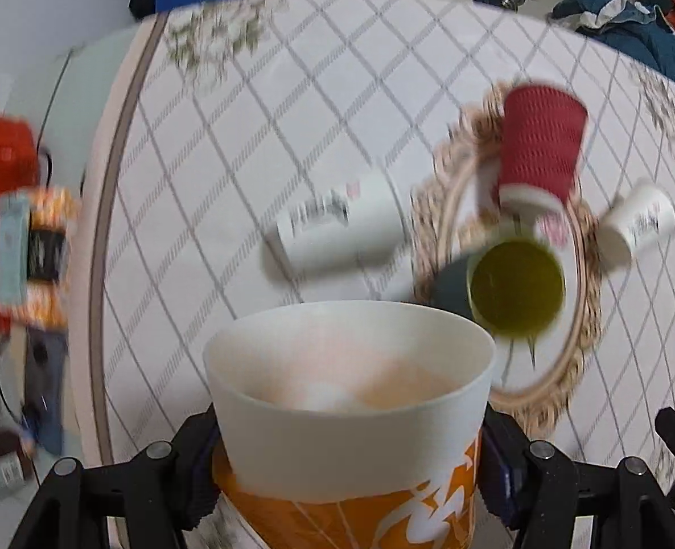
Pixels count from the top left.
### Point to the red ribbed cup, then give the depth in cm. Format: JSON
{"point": [541, 156], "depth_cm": 23.8}

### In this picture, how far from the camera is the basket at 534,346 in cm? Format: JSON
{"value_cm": null}

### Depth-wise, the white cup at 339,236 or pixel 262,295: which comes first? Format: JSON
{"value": "white cup at 339,236"}

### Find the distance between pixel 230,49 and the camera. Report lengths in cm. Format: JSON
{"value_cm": 31.3}

